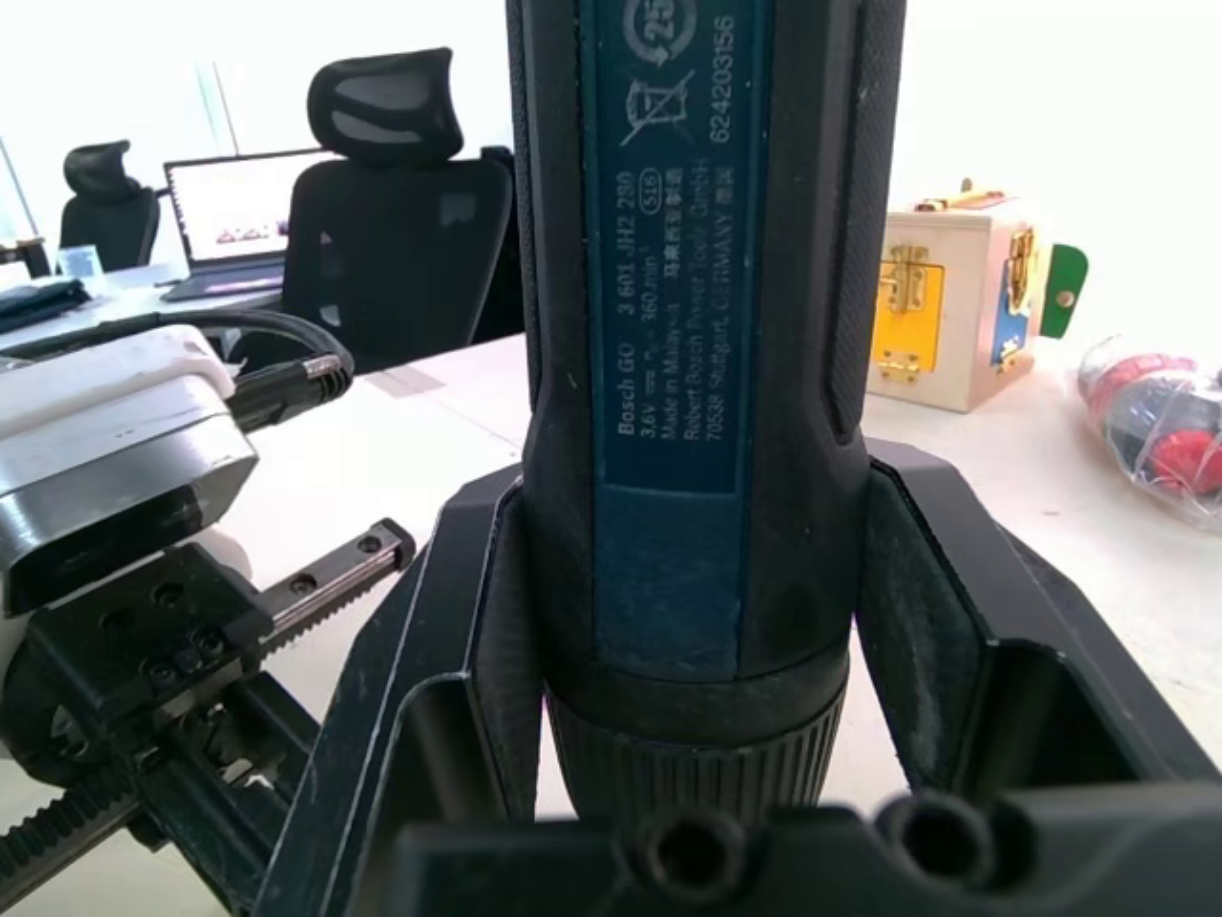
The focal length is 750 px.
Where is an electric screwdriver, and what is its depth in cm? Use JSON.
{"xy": [707, 138], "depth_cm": 6.2}
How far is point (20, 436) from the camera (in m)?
0.11
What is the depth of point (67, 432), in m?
0.11
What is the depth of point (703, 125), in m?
0.06
